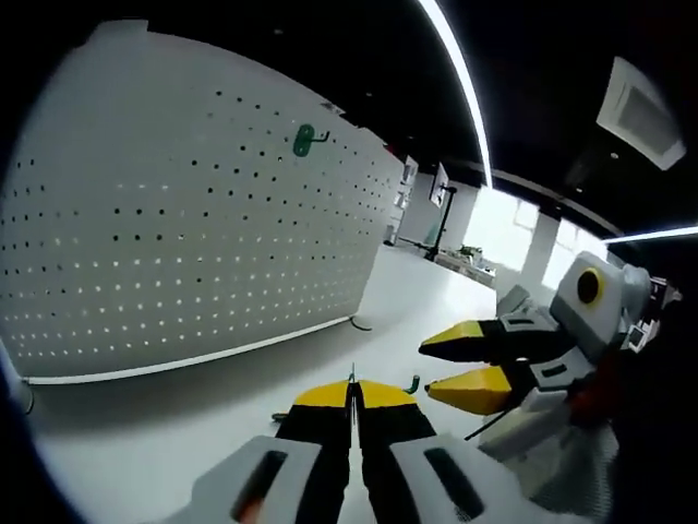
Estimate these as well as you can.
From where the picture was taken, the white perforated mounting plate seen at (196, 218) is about 0.20 metres away.
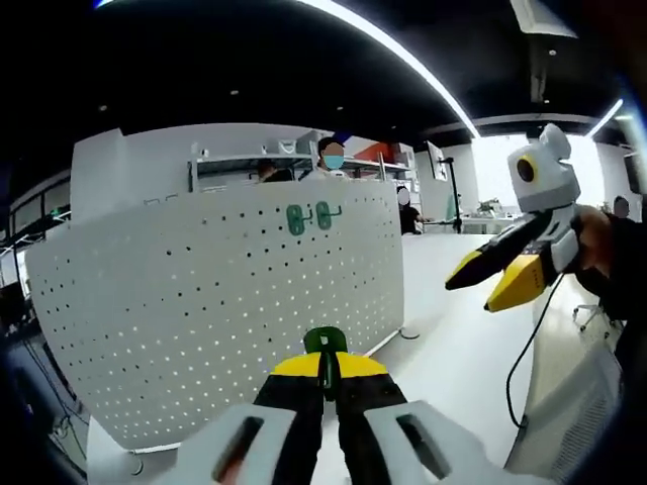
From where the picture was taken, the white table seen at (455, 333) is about 0.43 metres away.
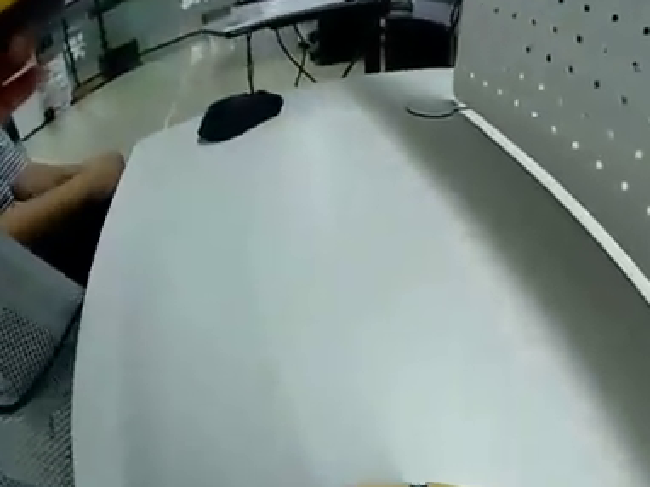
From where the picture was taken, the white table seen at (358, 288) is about 0.20 metres away.
